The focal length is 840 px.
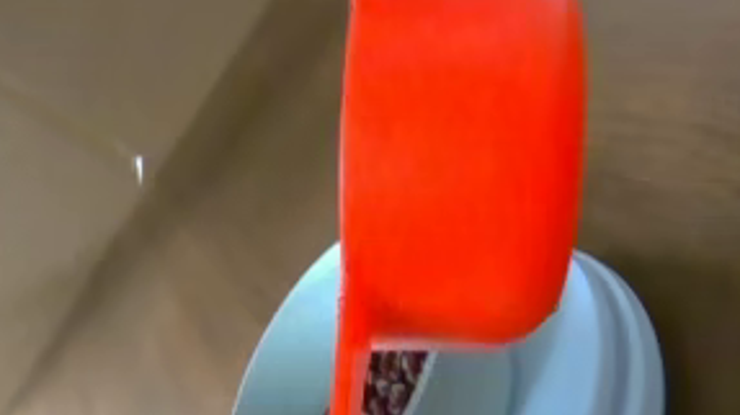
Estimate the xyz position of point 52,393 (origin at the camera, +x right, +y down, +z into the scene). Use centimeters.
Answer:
(-34.9, 20.5, 90.9)

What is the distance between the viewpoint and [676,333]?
0.954ft

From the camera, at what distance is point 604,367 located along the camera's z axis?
0.260 meters

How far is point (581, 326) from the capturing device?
0.271 m

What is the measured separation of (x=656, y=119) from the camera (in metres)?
0.360

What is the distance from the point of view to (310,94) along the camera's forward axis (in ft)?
2.439

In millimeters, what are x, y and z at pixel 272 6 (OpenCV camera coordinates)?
(-122, -250, 1047)

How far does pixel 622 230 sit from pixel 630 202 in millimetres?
13

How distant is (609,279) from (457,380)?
73 millimetres

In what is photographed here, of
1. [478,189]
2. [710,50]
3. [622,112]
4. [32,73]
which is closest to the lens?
[478,189]

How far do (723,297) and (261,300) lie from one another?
1.192 ft

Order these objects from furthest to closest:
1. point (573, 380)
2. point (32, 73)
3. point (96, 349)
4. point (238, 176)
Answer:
point (32, 73) → point (96, 349) → point (238, 176) → point (573, 380)

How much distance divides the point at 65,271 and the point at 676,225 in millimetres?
900

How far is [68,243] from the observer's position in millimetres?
1054

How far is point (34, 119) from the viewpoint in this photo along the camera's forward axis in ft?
3.310

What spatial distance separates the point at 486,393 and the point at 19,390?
0.945 metres

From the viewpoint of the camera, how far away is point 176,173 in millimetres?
988

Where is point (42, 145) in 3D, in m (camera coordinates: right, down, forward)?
(-0.401, -0.075, 1.018)

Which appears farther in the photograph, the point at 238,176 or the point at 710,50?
the point at 238,176

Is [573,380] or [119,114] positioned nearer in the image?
[573,380]

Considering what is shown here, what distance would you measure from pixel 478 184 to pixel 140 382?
66.2 cm

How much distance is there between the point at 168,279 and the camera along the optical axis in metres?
0.787
